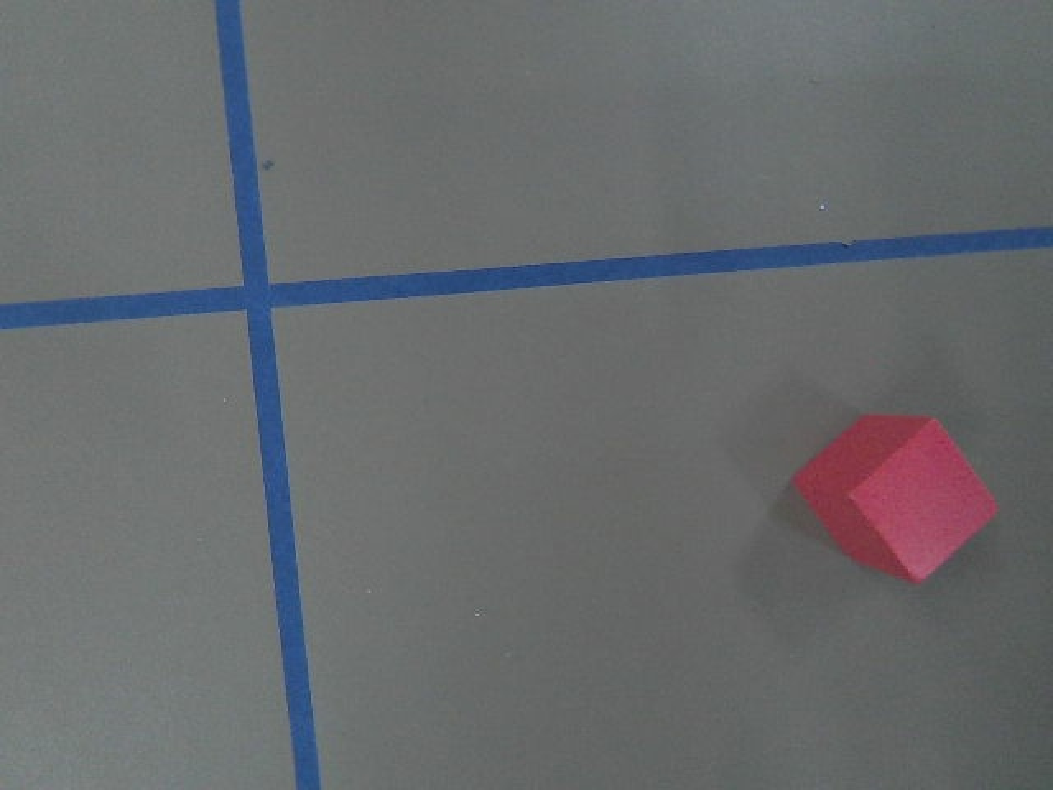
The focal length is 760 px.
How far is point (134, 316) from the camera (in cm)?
31.6
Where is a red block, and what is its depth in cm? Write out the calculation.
Location: (894, 489)
Edges: (844, 431), (950, 555)
Size in the image = √((950 − 844)² + (555 − 431)²) = 163 px
Physical size ≈ 6.9 cm
Depth = focal length × physical size ÷ size in the image = 760 × 6.9 ÷ 163 = 32.2 cm
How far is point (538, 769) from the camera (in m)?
0.343
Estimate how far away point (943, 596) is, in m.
0.371
